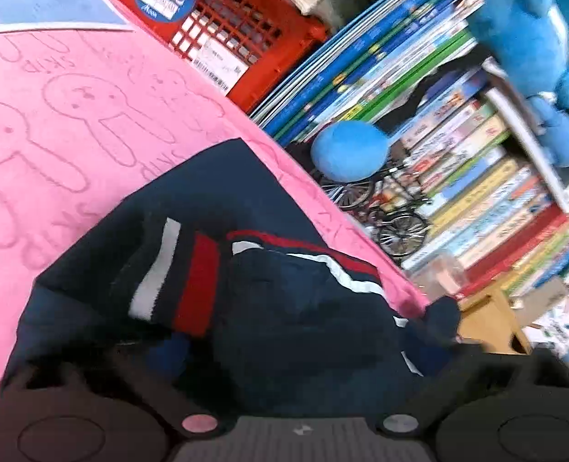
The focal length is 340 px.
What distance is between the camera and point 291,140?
35.7 cm

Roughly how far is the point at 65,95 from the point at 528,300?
60.4cm

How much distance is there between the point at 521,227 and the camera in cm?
37.1

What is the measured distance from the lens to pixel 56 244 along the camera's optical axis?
132mm

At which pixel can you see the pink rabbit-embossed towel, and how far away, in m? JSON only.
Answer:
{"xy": [29, 128], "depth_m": 0.151}

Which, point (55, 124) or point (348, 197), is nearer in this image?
point (55, 124)

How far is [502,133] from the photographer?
0.332 metres

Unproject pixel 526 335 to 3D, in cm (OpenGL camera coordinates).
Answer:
(36.0, -15.5, -40.0)

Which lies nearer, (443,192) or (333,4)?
(333,4)

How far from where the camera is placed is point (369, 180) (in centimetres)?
37.3

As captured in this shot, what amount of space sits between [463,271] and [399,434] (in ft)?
1.370

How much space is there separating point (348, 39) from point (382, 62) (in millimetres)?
42

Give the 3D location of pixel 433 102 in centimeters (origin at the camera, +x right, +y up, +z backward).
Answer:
(15.9, 14.1, -32.6)

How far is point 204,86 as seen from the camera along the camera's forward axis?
1.053 feet

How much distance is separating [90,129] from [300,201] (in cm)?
19.6

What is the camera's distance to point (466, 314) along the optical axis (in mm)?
408

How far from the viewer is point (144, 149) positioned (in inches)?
8.40

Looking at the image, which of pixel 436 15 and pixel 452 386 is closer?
pixel 452 386
